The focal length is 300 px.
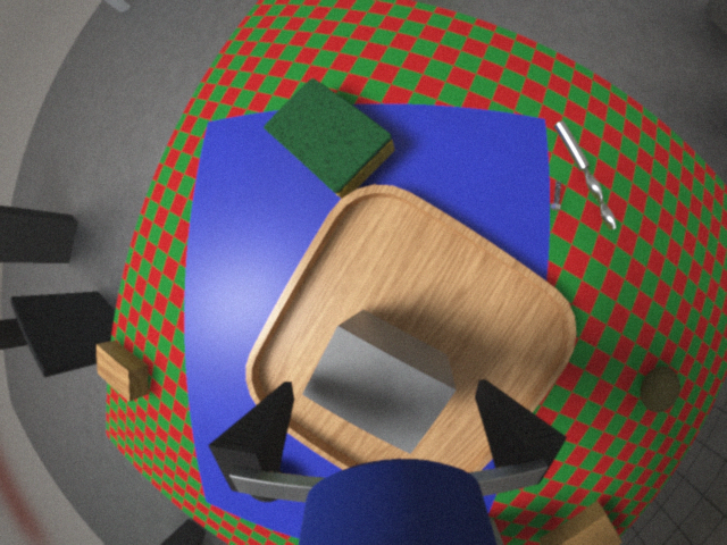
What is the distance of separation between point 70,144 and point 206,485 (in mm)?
2586

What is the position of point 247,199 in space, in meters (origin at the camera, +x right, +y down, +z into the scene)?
(-0.107, -0.067, 0.258)

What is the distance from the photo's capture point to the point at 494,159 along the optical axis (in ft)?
0.71

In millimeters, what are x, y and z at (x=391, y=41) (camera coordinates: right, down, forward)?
(27, -222, 231)

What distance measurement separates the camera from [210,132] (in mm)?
268

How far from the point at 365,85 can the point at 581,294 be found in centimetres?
25.9

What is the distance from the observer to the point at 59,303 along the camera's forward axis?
91.4 centimetres

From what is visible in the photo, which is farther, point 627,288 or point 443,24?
point 443,24

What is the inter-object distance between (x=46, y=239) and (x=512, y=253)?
2202mm

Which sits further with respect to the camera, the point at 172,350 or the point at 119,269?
the point at 119,269

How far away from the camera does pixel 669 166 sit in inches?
6.97

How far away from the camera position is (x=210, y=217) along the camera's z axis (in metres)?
0.27

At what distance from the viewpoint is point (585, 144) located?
7.83 inches

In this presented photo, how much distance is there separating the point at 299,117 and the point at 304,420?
259 millimetres

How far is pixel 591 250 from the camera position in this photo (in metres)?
0.20

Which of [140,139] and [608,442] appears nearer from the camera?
[608,442]

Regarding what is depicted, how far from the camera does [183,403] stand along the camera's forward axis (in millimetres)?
280

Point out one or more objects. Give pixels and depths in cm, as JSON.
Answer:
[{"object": "box", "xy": [583, 527], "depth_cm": 17.2}, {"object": "sponge", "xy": [331, 137], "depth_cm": 21.2}, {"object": "ball", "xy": [660, 390], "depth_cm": 15.3}, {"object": "tray", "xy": [424, 302], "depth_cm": 22.6}, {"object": "block", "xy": [382, 380], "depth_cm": 15.9}, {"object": "bolt", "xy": [557, 196], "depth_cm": 20.1}]
